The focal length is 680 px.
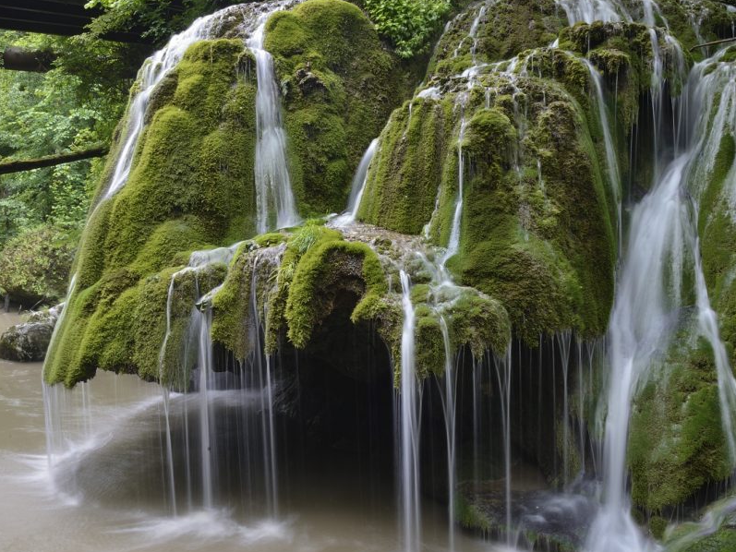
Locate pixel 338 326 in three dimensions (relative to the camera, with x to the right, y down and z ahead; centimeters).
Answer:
(-30, 52, 708)

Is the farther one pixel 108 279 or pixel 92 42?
pixel 92 42

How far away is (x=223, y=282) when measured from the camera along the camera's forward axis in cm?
709

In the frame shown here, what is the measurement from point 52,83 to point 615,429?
56.5 ft

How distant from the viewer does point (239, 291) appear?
6836 mm

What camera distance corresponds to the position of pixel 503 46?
10.3 metres

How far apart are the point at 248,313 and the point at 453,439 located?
2340 millimetres

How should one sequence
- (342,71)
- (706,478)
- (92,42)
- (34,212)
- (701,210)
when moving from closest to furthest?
(706,478) < (701,210) < (342,71) < (92,42) < (34,212)

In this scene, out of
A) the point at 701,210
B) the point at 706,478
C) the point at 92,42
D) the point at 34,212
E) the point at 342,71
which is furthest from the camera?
the point at 34,212

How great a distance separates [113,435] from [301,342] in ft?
15.6

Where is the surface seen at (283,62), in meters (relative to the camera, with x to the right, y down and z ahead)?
(-1.17, -2.97, 9.75)

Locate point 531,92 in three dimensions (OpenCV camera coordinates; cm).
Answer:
(177, -198, 736)

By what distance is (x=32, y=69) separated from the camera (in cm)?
1581

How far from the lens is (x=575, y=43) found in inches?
332

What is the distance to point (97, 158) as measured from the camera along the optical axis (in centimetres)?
1733

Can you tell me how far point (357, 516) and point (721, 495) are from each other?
3512 millimetres

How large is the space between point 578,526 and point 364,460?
9.95ft

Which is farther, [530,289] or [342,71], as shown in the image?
[342,71]

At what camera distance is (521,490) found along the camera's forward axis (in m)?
6.71

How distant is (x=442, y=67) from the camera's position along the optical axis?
10232 mm

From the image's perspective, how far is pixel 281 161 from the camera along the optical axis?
30.1 ft

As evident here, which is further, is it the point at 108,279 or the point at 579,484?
the point at 108,279

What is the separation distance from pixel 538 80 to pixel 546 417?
3.65 m
